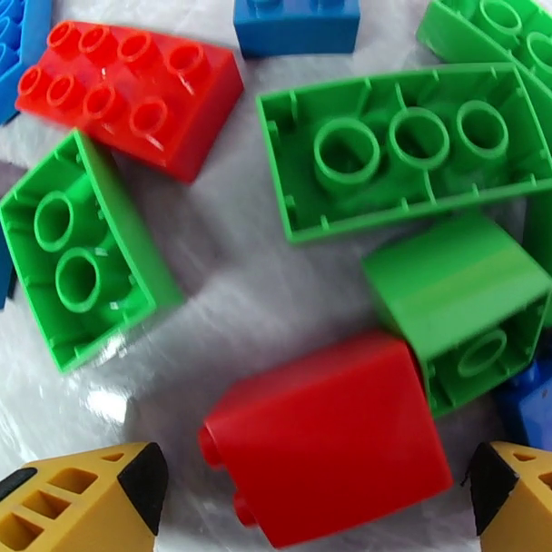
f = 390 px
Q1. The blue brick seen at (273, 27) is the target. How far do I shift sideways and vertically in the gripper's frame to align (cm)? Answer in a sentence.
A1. The sideways and vertical offset from the gripper's axis to the blue brick seen at (273, 27) is 1.2 centimeters left and 10.4 centimeters up.

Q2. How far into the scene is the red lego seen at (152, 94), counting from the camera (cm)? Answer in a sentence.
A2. The estimated depth of the red lego seen at (152, 94) from the camera is 7.5 centimeters.

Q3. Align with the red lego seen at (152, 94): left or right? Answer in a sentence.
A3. To reach the red lego seen at (152, 94), the hand has to go left.

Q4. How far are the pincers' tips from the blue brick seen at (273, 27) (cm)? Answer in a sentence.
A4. Distance from the claw tips to the blue brick seen at (273, 27) is estimated at 11.3 centimeters.

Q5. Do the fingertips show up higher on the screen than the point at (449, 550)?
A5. Yes.

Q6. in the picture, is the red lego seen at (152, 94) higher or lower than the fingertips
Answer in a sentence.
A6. The red lego seen at (152, 94) is higher in the picture.

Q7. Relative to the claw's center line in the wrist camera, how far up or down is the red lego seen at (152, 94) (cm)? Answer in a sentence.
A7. The tool-frame vertical offset from the gripper line to the red lego seen at (152, 94) comes out to 8.8 centimeters up.

